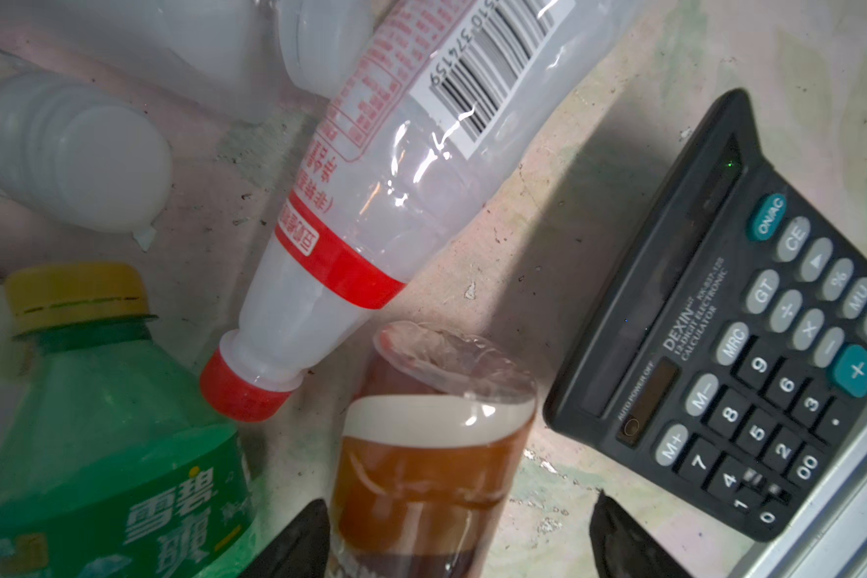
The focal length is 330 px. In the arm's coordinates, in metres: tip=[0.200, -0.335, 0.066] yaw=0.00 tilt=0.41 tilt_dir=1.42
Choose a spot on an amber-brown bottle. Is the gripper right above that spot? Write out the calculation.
Amber-brown bottle: at (433, 459)
Spot straight below the gripper: (455, 513)
Error right in the image ≈ -0.007 m
Error up in the image ≈ 0.020 m
Image right, in the arm's axes = (cos(yaw), sin(yaw)) = (cos(0.00), sin(0.00)) = (1.000, 0.000)
Image up, in the arm's axes = (-sin(yaw), cos(yaw)) = (0.000, 1.000)
Move = error right × image right + error up × image up = -0.007 × (1.000, 0.000) + 0.020 × (0.000, 1.000) = (-0.007, 0.020) m
Goal = tip + move = (0.200, -0.335) + (-0.007, 0.020) = (0.193, -0.315) m
Distance to move = √((-0.007)² + 0.020²) = 0.021 m
Lined up (within 0.02 m)? 0.021 ≥ 0.02, so no
